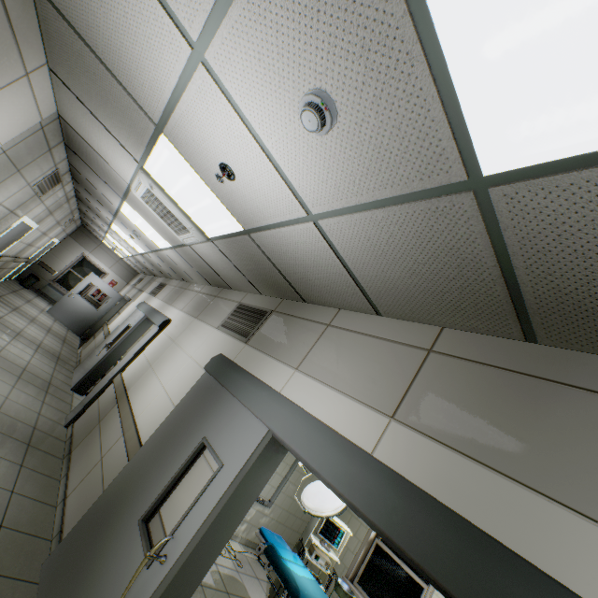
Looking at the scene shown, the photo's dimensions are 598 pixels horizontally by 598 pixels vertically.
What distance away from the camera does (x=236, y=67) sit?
137cm

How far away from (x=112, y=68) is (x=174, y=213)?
1549 mm

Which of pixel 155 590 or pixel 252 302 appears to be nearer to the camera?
pixel 155 590

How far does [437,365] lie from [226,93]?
1.93m

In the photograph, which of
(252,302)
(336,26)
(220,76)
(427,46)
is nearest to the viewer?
(427,46)

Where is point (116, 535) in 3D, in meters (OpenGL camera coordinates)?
(-1.43, -1.86, -2.35)

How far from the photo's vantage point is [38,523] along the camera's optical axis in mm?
3010

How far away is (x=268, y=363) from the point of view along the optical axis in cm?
288

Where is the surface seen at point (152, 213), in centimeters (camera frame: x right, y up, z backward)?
(-208, 121, -425)

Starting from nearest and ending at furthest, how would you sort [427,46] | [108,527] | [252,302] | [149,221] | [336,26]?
[427,46] → [336,26] → [108,527] → [252,302] → [149,221]

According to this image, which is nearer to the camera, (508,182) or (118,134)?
(508,182)

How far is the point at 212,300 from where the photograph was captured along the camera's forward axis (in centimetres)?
516

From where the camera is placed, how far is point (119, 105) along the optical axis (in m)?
2.35

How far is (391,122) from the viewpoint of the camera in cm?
112

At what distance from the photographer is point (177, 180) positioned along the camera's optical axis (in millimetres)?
2787

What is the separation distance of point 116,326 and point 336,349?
27.4ft

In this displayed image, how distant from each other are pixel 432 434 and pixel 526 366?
59cm

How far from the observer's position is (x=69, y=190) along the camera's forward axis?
671 cm

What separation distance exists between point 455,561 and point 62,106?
478 centimetres

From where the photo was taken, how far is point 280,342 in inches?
118

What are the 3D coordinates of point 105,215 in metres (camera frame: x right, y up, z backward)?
(-4.56, 1.97, -7.03)

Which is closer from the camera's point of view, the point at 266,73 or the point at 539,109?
the point at 539,109

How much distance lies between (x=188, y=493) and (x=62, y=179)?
20.3 feet
